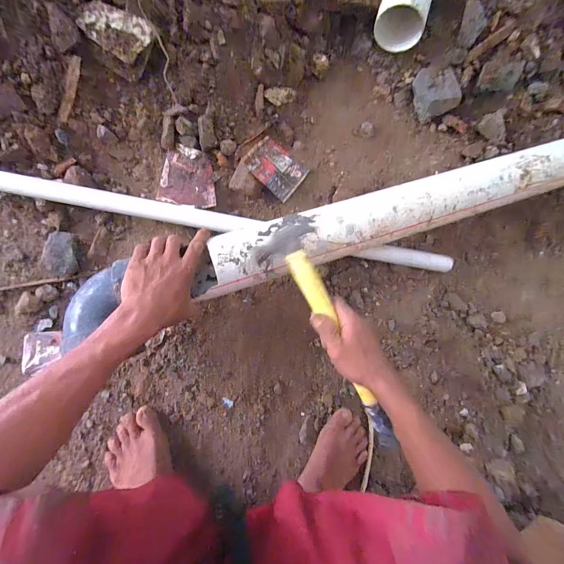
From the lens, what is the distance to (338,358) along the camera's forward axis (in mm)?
358

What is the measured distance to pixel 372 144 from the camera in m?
0.606

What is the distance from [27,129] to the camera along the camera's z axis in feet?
1.569

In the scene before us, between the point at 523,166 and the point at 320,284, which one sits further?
the point at 523,166

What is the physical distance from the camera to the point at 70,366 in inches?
11.06

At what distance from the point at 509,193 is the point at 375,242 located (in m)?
0.272

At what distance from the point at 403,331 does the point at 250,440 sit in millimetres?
346

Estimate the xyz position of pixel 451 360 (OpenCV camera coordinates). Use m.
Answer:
(0.335, 0.156, 0.567)

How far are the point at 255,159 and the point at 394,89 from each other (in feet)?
1.150

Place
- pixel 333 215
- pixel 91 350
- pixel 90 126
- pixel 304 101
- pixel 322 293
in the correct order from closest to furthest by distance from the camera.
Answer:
pixel 91 350 < pixel 322 293 < pixel 333 215 < pixel 90 126 < pixel 304 101

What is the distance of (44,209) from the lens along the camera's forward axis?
50.6 cm

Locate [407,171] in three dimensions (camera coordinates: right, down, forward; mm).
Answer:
(271, -240, 621)

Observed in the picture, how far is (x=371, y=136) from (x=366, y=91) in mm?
101

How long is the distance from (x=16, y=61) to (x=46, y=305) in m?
0.389

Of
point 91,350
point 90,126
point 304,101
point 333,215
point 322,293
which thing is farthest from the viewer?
point 304,101

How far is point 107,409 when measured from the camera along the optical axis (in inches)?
19.47

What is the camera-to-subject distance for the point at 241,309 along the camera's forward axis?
0.536 metres

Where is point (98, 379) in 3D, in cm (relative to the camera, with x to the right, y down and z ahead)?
(-18.9, 10.0, 29.5)

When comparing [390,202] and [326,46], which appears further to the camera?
[326,46]

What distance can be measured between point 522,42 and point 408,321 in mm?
611

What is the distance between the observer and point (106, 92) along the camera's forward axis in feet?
1.576

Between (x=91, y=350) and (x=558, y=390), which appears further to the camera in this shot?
(x=558, y=390)

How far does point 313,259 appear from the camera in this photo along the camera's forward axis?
0.438m
